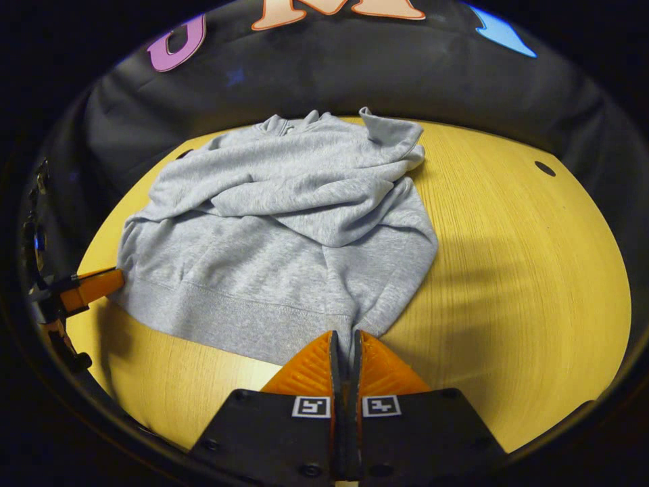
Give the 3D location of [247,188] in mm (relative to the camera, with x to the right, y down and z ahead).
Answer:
(-84, -67, 217)

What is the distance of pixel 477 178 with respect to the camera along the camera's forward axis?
0.803 ft

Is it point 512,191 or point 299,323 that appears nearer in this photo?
point 299,323

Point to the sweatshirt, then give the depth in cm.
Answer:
(278, 223), 21.6 cm

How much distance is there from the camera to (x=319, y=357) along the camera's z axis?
106 mm

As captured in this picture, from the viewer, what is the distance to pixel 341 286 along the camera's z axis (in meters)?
0.164

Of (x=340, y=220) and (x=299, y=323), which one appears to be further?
(x=340, y=220)

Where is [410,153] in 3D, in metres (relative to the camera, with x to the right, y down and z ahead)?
(0.099, -0.121, 0.221)

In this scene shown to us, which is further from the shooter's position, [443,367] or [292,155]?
[292,155]

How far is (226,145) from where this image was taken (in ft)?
1.260

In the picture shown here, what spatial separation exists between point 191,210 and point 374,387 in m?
0.304

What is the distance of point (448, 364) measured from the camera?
120 mm

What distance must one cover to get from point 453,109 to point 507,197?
11.68 inches

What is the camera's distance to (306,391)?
0.244 ft

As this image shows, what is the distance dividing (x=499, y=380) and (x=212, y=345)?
24.3 cm

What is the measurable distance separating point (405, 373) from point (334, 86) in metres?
0.546

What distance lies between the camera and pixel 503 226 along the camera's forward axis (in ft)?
0.618

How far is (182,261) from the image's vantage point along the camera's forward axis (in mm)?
205
